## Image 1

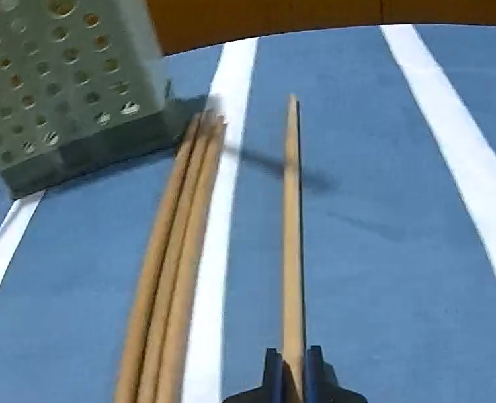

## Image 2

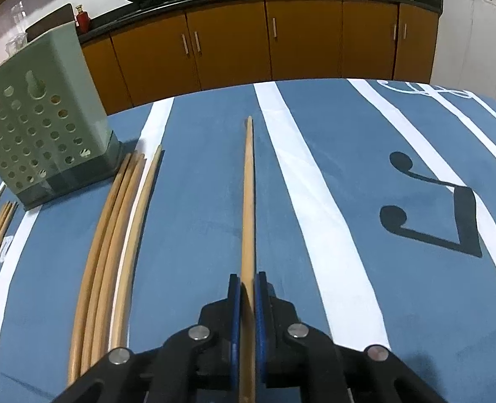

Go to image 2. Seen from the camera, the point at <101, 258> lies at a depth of 144 mm.
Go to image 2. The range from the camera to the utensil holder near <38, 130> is 155 mm.
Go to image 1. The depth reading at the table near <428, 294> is 131 mm.
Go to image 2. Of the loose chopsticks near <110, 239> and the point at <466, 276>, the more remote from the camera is the loose chopsticks near <110, 239>.
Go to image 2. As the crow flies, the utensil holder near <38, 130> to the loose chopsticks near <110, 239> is 117 mm.
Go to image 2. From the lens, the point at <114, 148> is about 218 mm away.
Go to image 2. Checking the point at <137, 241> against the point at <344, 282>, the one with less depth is the point at <344, 282>.
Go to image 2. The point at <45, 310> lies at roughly 123 mm from the camera.
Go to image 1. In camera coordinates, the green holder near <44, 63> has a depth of 188 mm.
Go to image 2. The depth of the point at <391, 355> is 60 mm.
